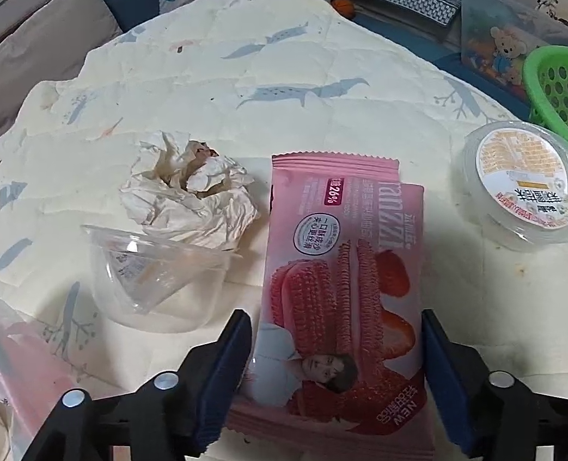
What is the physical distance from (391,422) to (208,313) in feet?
0.29

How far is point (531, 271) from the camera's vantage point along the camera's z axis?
124 millimetres

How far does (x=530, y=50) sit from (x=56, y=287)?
2.800 feet

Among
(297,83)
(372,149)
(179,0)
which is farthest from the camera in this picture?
(179,0)

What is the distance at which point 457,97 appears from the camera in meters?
0.19

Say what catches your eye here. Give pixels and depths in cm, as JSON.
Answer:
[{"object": "pink foil wafer-snack wrapper", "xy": [340, 275], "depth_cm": 10.8}, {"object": "printed orange-white lid", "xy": [531, 182], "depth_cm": 11.7}, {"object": "cream quilted cover", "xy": [523, 324], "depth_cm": 11.3}]

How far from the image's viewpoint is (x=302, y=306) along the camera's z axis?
0.10 m

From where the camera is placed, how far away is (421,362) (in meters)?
0.09

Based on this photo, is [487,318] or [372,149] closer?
[487,318]

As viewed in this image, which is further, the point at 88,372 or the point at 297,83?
the point at 297,83

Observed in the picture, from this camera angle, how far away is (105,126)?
10.22 inches

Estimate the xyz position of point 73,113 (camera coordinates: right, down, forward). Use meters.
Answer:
(-0.233, -0.124, 0.296)

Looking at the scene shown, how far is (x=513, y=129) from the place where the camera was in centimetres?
12.9

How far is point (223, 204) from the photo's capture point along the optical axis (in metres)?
0.14

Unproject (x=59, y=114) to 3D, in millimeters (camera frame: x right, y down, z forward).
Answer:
(-264, -130, 306)

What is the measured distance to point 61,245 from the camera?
0.19 m

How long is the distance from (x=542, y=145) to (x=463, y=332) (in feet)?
0.33

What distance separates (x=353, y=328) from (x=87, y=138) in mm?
278
